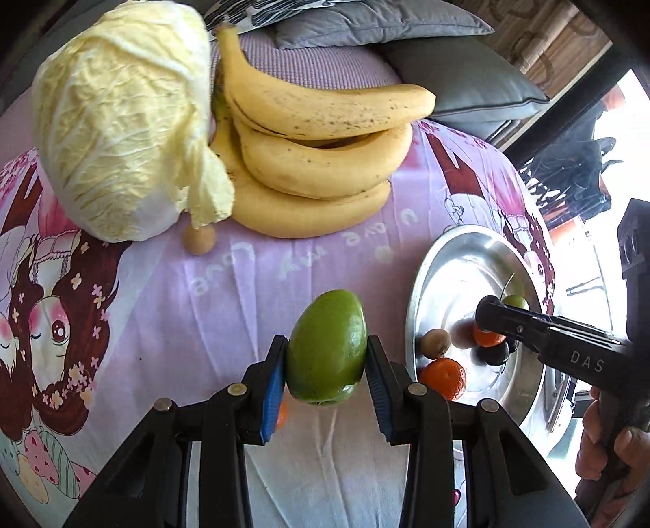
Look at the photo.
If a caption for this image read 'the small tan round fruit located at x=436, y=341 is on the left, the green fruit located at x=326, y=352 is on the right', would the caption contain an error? Yes
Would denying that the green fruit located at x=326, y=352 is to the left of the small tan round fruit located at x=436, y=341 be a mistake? Yes
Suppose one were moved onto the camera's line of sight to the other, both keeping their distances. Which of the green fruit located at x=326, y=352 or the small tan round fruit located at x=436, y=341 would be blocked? The small tan round fruit
